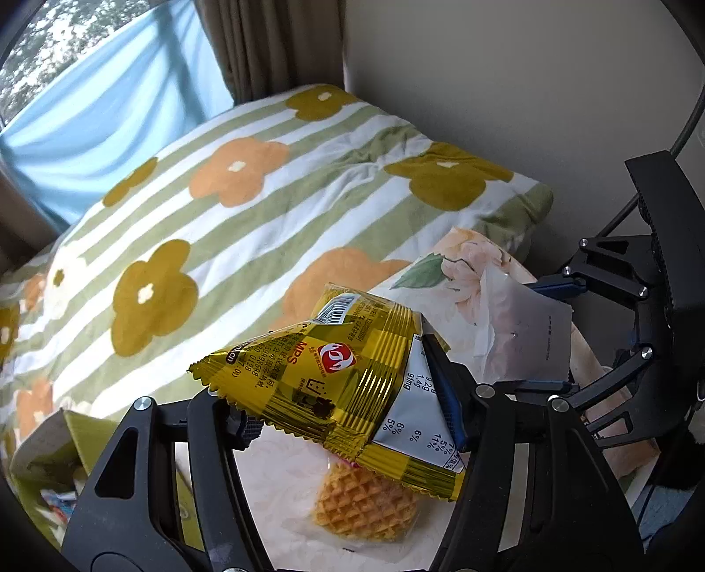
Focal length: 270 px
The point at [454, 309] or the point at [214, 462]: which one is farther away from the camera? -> point at [454, 309]
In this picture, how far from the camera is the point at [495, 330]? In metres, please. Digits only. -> 0.137
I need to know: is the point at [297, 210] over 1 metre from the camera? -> Nope
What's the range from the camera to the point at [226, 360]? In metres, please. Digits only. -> 0.070
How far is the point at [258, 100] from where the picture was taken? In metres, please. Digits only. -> 0.854
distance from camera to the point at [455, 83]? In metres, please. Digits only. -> 0.627
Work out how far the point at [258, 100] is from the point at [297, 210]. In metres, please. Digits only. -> 0.635
